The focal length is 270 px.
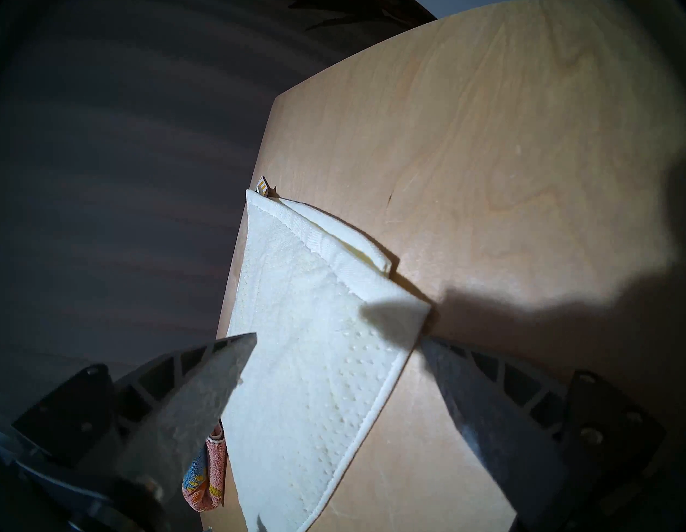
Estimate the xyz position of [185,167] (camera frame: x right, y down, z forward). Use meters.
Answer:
(-0.530, -0.333, 0.831)

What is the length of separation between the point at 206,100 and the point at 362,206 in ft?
2.949

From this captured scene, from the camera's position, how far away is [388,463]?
0.127 meters

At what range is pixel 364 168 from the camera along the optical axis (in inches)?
7.16

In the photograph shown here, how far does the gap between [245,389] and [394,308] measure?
0.850 ft

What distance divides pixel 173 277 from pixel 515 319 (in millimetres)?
1131

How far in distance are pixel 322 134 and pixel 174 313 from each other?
1072mm

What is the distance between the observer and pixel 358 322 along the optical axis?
0.503 ft

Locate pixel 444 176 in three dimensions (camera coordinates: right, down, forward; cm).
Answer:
(4.9, -4.3, 12.5)

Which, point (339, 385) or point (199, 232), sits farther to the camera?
point (199, 232)

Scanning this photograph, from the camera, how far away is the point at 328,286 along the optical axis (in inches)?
7.26

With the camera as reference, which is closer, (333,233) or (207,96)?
(333,233)

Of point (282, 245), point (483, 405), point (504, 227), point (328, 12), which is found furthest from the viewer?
point (328, 12)

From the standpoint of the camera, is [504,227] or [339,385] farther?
[339,385]

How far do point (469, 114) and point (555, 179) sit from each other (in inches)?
2.15

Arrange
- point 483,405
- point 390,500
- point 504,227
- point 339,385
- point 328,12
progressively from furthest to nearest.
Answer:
1. point 328,12
2. point 339,385
3. point 390,500
4. point 504,227
5. point 483,405

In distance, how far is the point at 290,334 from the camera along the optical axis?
0.222 meters

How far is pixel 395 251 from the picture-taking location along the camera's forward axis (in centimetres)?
14.6

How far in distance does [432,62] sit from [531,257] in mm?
127

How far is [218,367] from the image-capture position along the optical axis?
84 mm

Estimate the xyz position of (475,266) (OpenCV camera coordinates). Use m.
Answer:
(0.054, 0.000, 0.106)

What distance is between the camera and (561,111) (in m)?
0.081

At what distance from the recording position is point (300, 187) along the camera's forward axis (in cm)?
27.3
